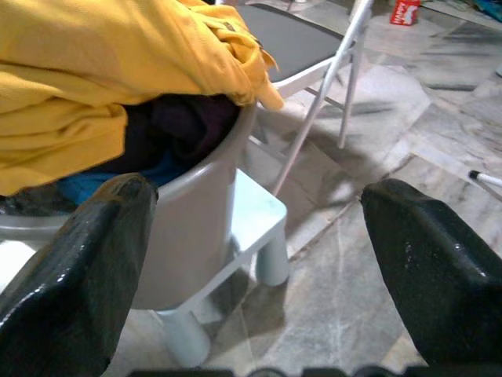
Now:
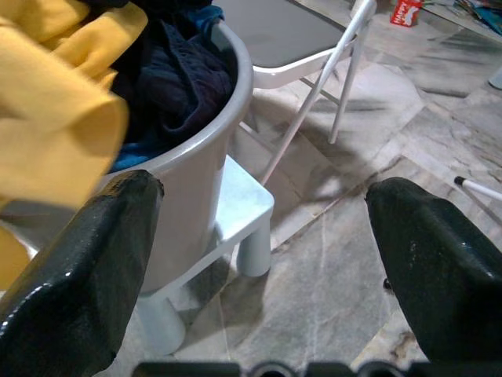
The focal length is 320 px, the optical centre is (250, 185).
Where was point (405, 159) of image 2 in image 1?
[416, 157]
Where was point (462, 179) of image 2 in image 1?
[476, 173]
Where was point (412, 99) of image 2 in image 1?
[418, 97]
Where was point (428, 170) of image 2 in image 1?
[441, 166]
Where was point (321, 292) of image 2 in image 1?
[342, 297]
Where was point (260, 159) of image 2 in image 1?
[271, 170]
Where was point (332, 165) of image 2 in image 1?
[342, 169]
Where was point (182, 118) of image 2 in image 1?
[193, 144]
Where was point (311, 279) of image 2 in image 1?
[331, 284]
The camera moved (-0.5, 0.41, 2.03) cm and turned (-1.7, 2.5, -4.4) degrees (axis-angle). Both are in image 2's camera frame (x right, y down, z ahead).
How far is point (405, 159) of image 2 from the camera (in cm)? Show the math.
Match in image 1: (416, 157)
Lens distortion: small
Corrected for the turn = (416, 157) rotated by (1.7, -2.5, 4.4) degrees = (401, 160)
Parallax in x = 401 - 405 = -4 px, too small to triangulate
Depth by eye ≈ 112.6 cm
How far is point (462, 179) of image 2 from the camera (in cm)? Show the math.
Match in image 1: (476, 173)
Lens distortion: small
Corrected for the turn = (476, 173) rotated by (1.7, -2.5, 4.4) degrees = (456, 180)
Parallax in x = 456 - 462 = -6 px, too small to triangulate
Depth by eye ≈ 106.0 cm
